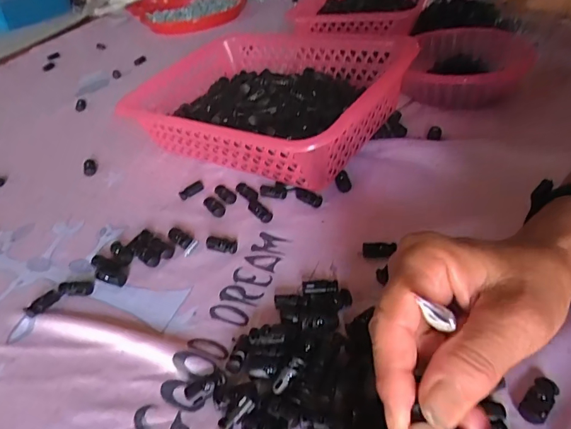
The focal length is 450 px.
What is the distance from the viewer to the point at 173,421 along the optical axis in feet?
0.929

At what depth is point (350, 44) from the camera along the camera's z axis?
0.501 m

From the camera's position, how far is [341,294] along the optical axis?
33.9 centimetres

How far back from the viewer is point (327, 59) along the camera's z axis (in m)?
0.532

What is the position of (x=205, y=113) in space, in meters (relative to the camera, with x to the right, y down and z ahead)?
(-0.084, -0.106, 0.471)

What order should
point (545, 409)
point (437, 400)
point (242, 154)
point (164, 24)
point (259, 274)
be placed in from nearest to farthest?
point (437, 400) < point (545, 409) < point (259, 274) < point (242, 154) < point (164, 24)

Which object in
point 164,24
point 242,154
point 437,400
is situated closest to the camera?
point 437,400

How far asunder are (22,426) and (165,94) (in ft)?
1.281

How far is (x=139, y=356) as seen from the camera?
323 mm

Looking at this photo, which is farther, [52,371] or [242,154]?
[242,154]

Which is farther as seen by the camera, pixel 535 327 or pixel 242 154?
pixel 242 154

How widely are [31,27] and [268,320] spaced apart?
1204 mm

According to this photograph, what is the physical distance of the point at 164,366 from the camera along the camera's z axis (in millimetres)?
314

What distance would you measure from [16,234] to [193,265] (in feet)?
0.680

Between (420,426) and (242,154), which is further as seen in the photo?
(242,154)

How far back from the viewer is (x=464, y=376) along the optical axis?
0.184 m

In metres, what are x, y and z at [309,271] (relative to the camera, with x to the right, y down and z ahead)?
(0.019, 0.047, 0.368)

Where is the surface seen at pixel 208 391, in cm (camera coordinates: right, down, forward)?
(-5.0, 11.4, 29.0)

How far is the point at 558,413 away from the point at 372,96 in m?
0.291

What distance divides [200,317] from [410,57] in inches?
12.42

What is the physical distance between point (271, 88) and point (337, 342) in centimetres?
29.6

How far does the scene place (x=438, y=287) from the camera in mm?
207

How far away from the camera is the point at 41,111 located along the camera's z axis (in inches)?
28.52
